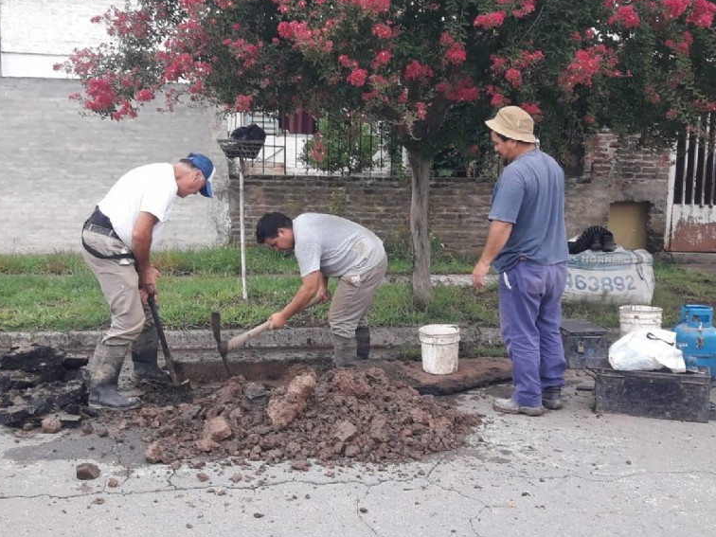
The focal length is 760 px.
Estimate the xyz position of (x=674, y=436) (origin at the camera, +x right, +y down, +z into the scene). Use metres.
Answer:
(1.98, 1.05, 4.76)

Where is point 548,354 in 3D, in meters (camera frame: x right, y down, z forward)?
(1.31, 0.59, 5.22)

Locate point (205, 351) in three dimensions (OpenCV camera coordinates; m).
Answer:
(-1.36, 0.74, 6.72)

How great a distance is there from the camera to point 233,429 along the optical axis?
4.50m

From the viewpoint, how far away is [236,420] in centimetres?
462

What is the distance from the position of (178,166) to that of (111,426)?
1.78 metres

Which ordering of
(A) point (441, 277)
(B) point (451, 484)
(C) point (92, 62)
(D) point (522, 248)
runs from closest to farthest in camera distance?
(B) point (451, 484) → (D) point (522, 248) → (C) point (92, 62) → (A) point (441, 277)

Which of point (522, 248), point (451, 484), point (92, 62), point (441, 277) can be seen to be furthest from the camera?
point (441, 277)

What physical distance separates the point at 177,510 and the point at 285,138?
7537 mm

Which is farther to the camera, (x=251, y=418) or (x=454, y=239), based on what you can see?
(x=454, y=239)

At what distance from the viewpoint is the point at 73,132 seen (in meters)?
10.3

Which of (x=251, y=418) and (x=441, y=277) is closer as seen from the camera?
(x=251, y=418)

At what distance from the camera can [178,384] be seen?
5.56 m

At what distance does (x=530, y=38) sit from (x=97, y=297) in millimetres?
4899

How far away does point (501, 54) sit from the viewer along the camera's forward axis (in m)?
5.62

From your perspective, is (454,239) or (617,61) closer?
(617,61)

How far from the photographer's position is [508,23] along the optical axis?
5.55 metres

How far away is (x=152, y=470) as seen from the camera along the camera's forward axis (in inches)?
162

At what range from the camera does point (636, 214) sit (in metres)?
11.4

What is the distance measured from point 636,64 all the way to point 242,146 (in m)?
3.65

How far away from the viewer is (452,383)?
5674 millimetres

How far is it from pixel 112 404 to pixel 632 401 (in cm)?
347

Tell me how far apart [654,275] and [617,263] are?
2.42 metres
